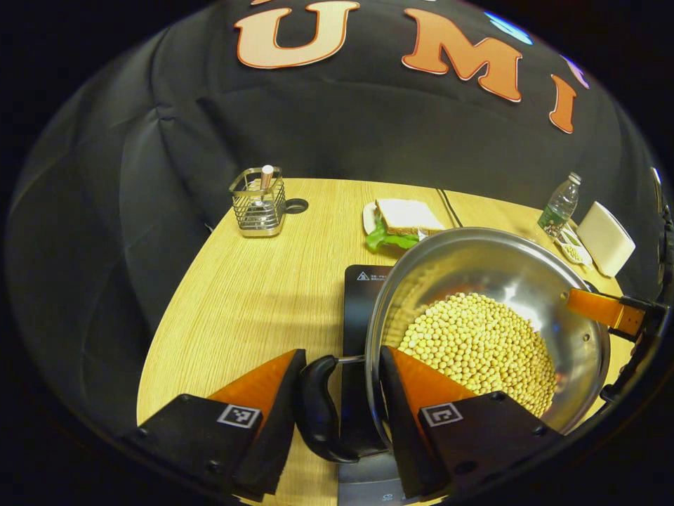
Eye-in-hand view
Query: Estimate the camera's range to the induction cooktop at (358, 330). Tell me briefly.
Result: The induction cooktop at (358, 330) has a depth from the camera of 198 millimeters.
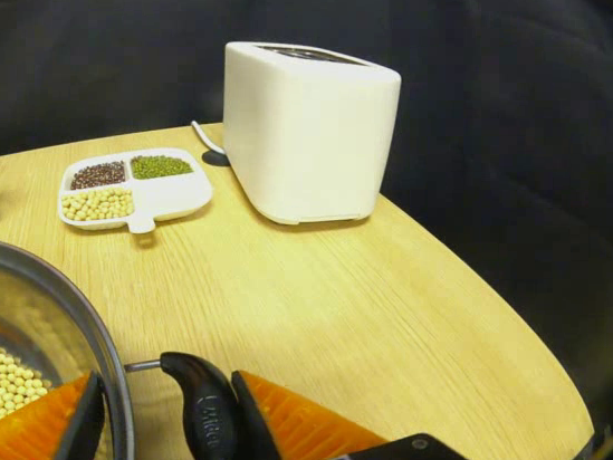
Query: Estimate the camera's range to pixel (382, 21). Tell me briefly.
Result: Pixel (382, 21) has a depth from the camera of 661 millimeters.
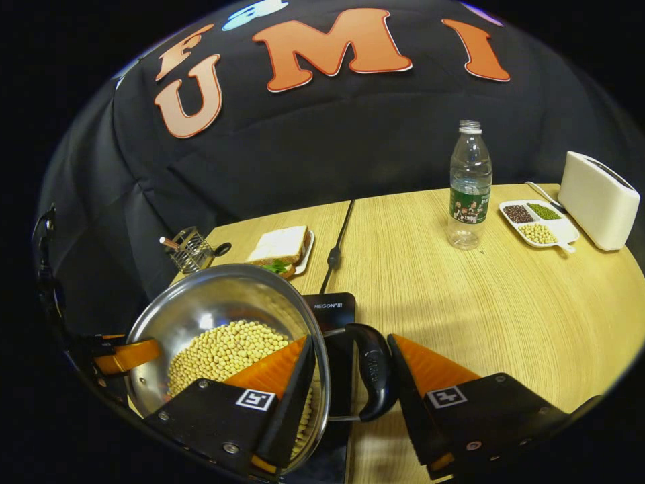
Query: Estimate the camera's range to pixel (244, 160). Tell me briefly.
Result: Pixel (244, 160) has a depth from the camera of 541 millimeters.
